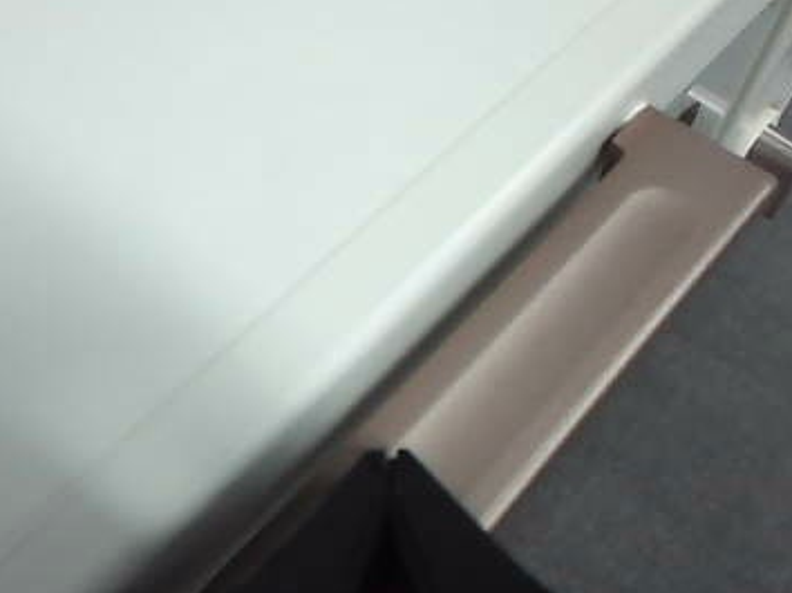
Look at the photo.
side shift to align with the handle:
2.7cm to the right.
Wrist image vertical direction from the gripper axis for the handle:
Up.
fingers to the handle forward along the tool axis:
3.8cm.
